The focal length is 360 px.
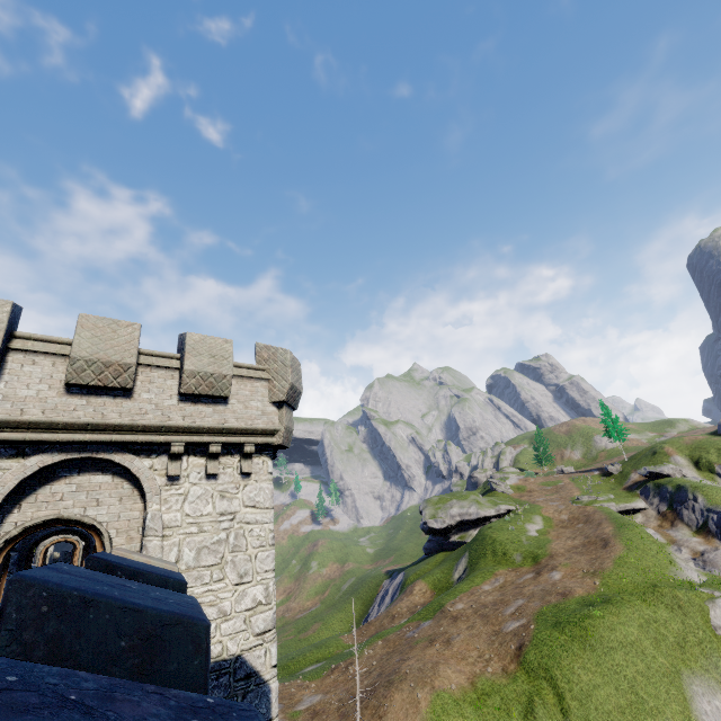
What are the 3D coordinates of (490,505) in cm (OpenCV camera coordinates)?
(1848, 2055, 5119)

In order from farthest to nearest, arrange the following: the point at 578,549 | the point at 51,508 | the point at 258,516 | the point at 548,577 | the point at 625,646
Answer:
1. the point at 578,549
2. the point at 548,577
3. the point at 625,646
4. the point at 258,516
5. the point at 51,508

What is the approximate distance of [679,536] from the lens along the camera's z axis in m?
36.1

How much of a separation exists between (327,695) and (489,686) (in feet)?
37.4

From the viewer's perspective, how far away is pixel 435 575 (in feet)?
139

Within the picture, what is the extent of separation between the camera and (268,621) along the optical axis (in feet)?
32.3

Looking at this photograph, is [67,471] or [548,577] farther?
[548,577]

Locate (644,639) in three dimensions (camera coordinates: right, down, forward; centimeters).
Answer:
(1668, 1635, 2114)

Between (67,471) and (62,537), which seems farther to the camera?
(62,537)

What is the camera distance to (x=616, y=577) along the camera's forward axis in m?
27.8

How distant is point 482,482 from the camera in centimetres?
7350

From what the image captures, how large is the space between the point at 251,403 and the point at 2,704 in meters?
10.9

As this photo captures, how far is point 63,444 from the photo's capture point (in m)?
8.61

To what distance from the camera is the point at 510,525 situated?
42344 mm

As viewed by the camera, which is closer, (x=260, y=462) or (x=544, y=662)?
(x=260, y=462)

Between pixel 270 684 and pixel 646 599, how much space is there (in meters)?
24.9

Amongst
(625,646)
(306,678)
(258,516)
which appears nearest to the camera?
(258,516)

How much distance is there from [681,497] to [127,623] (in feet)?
181

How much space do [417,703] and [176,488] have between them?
70.9 feet

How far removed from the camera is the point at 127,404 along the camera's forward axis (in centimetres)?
936

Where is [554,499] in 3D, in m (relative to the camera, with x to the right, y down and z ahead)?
(26.97, 19.31, 50.03)

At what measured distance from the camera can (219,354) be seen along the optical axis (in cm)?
1082

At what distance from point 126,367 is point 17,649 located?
8.21 m
